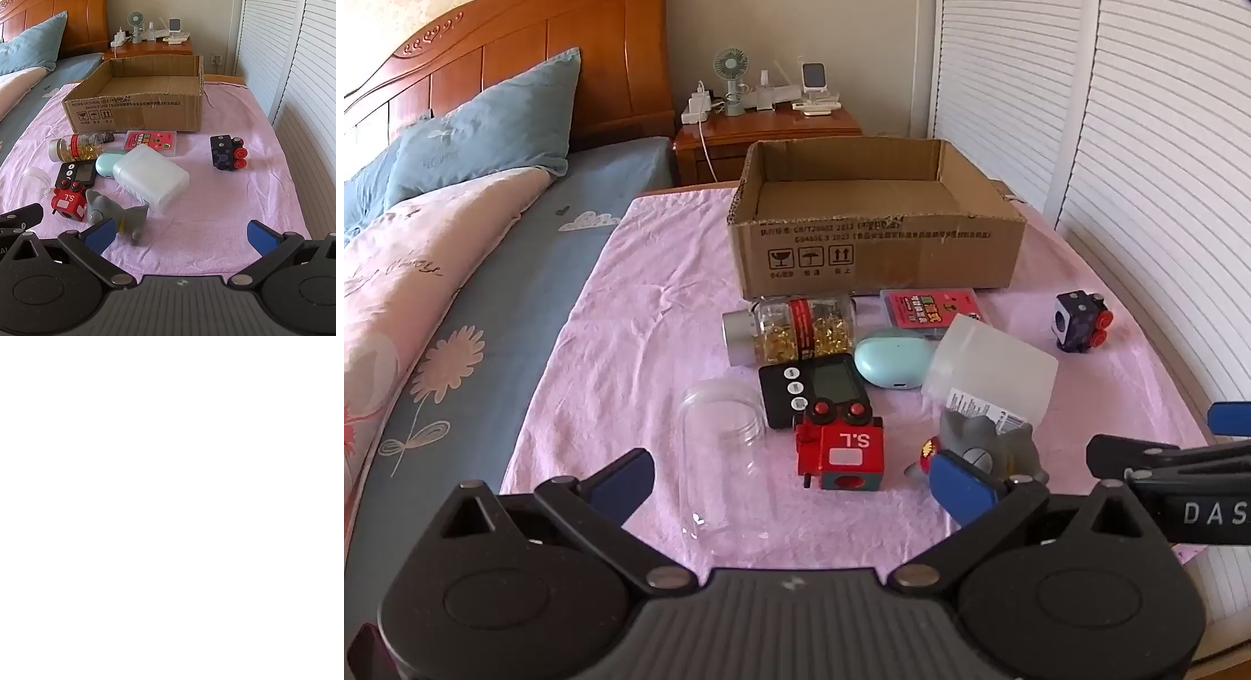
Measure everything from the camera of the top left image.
Prompt: Of the red toy train seen at 69,199 and the open cardboard box seen at 137,114, which has the smaller depth?
Response: red toy train

Prompt: Is the dark toy train seen at 227,153's width bigger than 7 cm?
Response: No

Prompt: Give me the range from the camera to the dark toy train seen at 227,153. In centimeters, please. Number only.
Response: 27.7

Prompt: Along the viewing direction, how far away is the capsule bottle seen at 77,148? In centimeters, please. Number only.
Response: 28.5

Prompt: Ranking the frosted white container seen at 151,178 and the grey shark toy seen at 115,213 by distance from the camera, which comes out farther?
Response: frosted white container

